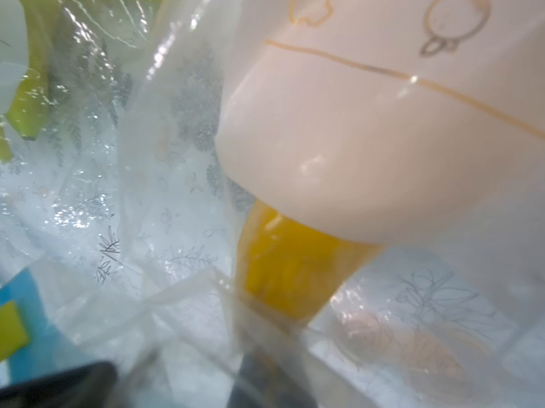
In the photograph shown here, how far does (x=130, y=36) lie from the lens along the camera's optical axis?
14.6 centimetres

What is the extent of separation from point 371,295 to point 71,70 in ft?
0.69

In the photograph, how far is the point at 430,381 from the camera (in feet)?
0.44

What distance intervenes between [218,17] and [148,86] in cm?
5.3

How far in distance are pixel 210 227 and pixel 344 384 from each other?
0.10m

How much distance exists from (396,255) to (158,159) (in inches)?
5.27

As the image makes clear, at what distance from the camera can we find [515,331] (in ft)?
0.39

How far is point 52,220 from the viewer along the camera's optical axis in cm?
19.5

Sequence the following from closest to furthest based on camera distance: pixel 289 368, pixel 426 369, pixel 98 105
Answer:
pixel 289 368 < pixel 426 369 < pixel 98 105

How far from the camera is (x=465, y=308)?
4.86 inches

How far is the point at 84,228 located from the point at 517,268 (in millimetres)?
238

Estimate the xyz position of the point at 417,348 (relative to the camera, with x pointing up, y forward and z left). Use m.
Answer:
(-0.062, 0.133, -0.067)

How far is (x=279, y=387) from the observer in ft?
0.24

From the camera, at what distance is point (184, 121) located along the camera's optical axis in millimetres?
148

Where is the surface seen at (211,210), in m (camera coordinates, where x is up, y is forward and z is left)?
(-0.003, 0.153, 0.034)

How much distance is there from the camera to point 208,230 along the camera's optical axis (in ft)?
0.51

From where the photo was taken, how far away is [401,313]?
132 mm

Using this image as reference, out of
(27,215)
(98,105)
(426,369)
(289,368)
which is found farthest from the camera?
(27,215)

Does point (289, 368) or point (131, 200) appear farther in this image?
point (131, 200)

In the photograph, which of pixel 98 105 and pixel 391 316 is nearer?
pixel 391 316

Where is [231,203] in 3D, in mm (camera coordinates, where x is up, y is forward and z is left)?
(1, 149, 22)

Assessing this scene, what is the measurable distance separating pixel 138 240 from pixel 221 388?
0.416 ft

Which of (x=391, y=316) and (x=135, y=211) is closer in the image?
(x=391, y=316)
